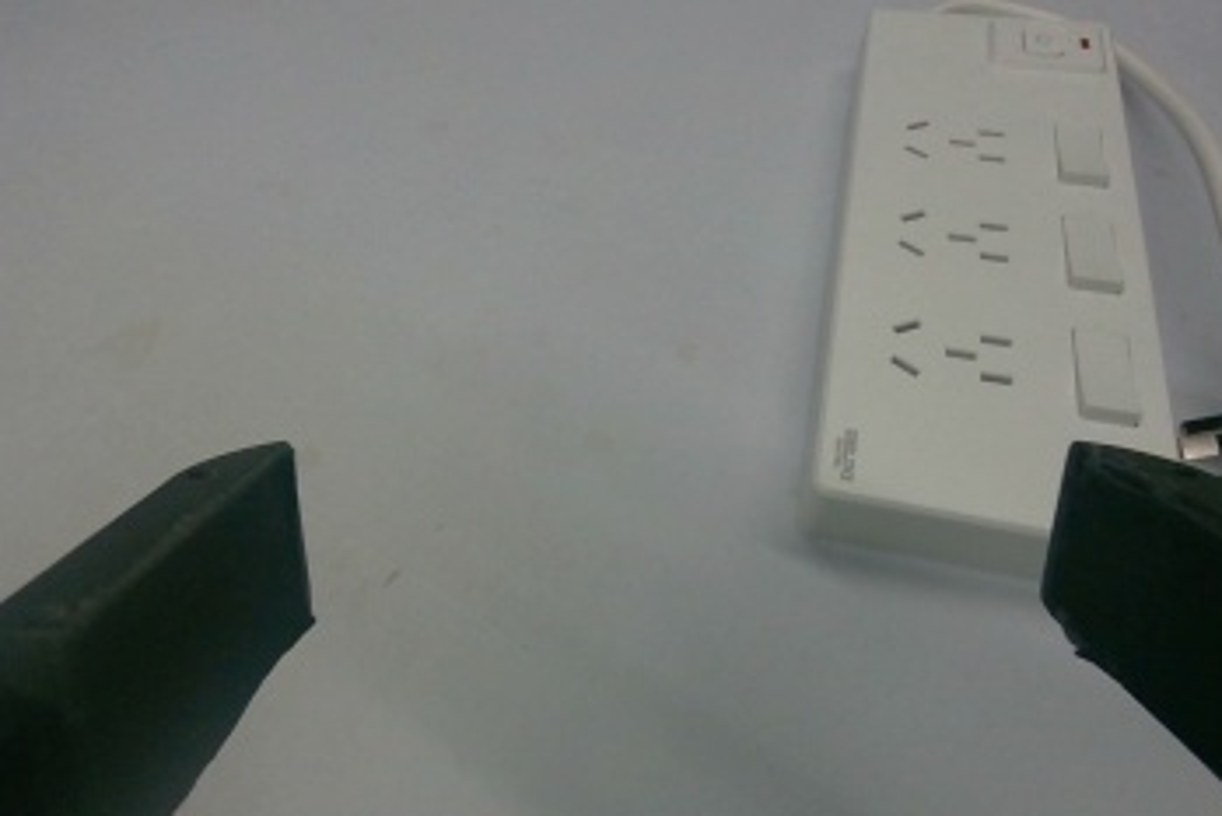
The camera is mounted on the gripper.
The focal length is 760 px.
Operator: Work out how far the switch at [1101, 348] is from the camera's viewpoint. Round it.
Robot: 20 centimetres
